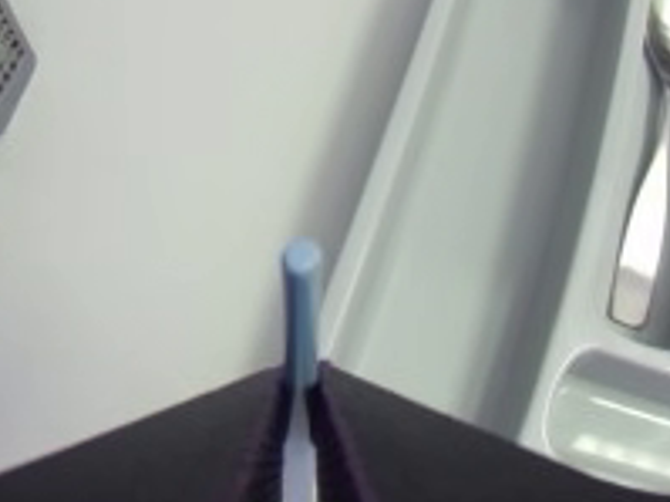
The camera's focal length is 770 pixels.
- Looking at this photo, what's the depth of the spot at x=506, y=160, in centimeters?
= 34.1
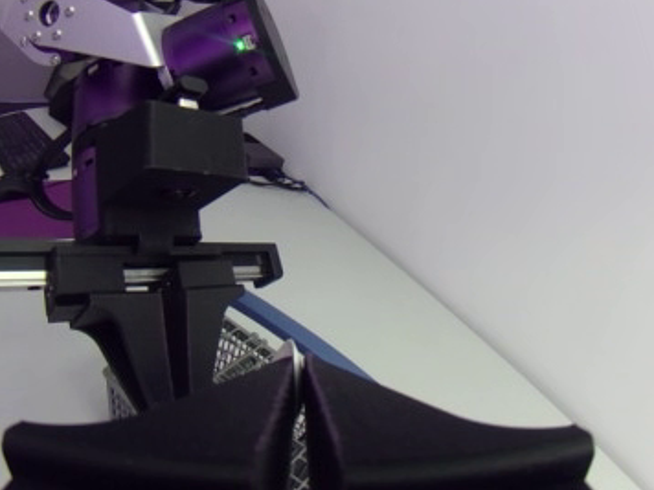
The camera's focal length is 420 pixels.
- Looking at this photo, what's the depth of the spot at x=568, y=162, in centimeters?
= 63.9
